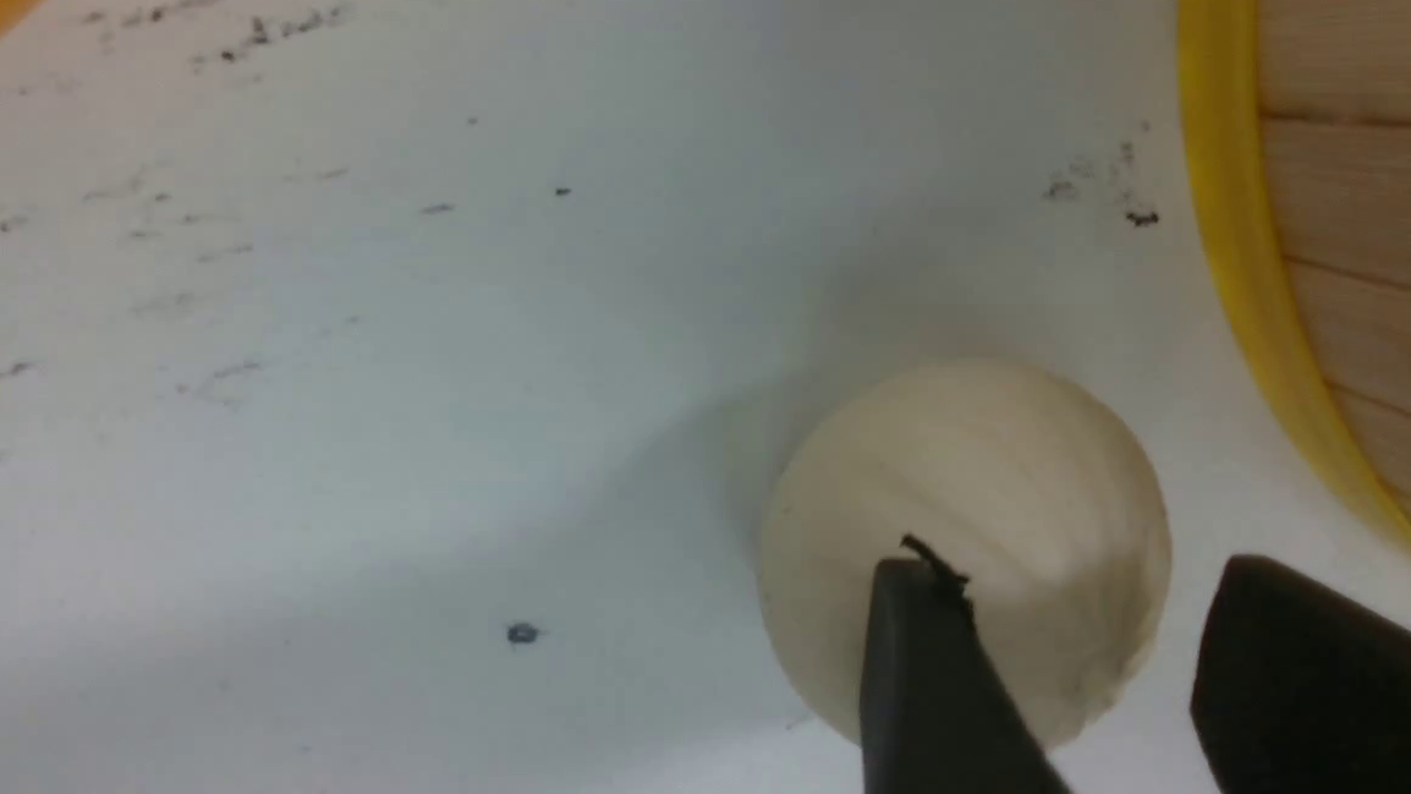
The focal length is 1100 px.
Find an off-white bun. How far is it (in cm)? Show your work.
Pixel: (972, 455)
Edges: (762, 543), (1170, 560)
Span in the image = sqrt((1170 - 762)**2 + (560 - 543)**2) = 408 px
True span ~ 4.7 cm
Distance = focal length * true span / span in the image = 1100 * 4.7 / 408 = 12.7 cm
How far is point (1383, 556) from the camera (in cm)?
17.7
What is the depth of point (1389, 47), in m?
0.116
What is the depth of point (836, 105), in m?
0.148
